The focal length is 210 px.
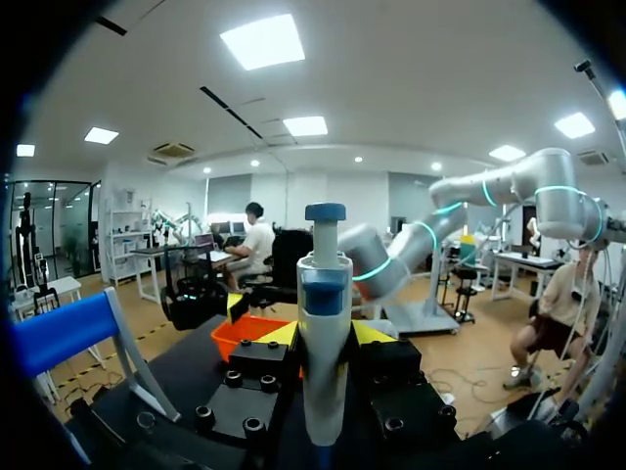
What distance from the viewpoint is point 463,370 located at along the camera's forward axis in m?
1.18

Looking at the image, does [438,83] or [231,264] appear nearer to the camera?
[438,83]

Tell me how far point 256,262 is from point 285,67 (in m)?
2.25

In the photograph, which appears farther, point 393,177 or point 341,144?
point 393,177

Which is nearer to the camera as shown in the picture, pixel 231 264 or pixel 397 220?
pixel 231 264

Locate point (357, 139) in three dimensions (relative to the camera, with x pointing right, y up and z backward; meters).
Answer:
(0.632, 1.880, -3.369)

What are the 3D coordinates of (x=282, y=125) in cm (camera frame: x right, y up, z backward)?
(-63.0, 185.2, -283.6)

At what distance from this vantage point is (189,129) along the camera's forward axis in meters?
2.44

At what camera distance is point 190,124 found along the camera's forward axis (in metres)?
2.28

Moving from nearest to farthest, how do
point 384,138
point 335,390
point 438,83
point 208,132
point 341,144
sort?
point 335,390 → point 438,83 → point 208,132 → point 384,138 → point 341,144

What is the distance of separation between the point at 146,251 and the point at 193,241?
827 millimetres

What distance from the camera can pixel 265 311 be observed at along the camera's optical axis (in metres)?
2.51

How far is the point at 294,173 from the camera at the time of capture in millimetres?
5242

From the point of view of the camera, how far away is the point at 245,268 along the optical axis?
8.244ft

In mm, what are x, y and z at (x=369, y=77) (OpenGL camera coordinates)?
(482, 1711, -1591)

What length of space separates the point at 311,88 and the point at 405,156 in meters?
2.59

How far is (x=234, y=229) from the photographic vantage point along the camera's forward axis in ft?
18.04

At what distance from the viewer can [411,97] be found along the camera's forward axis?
182.8 centimetres

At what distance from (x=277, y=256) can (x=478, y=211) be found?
246.50 inches

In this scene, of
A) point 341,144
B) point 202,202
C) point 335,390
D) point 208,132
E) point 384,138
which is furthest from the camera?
point 202,202

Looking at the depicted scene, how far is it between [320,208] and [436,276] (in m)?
2.40

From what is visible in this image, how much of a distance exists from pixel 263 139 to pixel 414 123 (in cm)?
257.1

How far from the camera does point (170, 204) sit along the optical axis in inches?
170.42
